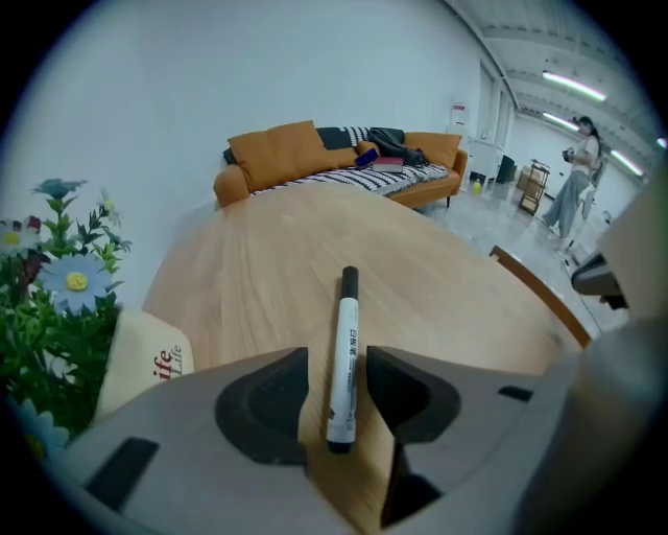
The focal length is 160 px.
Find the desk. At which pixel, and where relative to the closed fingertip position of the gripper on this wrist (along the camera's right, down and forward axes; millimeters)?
[271, 251], offset (-99, -79, 103)

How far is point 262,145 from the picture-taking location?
66.1cm

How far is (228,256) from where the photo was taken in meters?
0.214

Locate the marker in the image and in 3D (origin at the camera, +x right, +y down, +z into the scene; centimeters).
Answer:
(342, 334), at (0.5, 4.8, 11.0)

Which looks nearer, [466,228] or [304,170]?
[304,170]

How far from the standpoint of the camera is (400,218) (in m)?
0.253

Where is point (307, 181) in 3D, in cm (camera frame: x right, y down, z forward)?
(-14.3, -43.7, 71.7)

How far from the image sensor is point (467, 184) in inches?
74.70

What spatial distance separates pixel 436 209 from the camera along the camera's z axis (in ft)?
4.143

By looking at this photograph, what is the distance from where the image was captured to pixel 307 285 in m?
0.164

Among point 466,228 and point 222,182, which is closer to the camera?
point 222,182

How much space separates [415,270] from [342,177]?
730mm

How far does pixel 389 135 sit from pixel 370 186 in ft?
2.664

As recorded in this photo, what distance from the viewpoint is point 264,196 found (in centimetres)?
40.4

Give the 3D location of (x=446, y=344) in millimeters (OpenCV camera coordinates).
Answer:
(90, 62, 108)

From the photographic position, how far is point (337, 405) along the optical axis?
78 millimetres

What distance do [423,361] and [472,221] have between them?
1651mm

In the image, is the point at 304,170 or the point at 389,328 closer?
the point at 389,328

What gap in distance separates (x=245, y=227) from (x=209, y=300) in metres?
0.172
